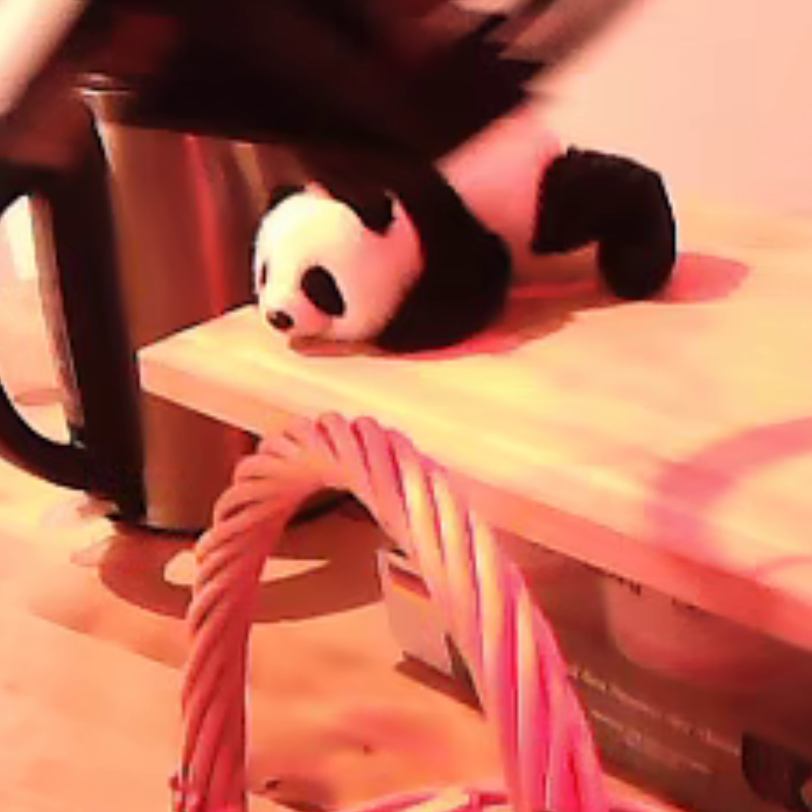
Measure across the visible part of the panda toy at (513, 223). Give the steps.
Physical size: about 17.9 cm
Endpoints: (257, 287), (662, 187)
Apparent size = sqrt((662 - 257)^2 + (287 - 187)^2) = 417 px
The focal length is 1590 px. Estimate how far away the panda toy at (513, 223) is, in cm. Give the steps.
Depth = focal length * physical size / apparent size = 1590 * 17.9 / 417 = 68.3 cm
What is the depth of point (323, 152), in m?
0.416
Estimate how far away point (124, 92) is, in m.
0.378
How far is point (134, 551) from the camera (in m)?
0.817
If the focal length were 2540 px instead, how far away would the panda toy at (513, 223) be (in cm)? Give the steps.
Depth = focal length * physical size / apparent size = 2540 * 17.9 / 417 = 109.0 cm
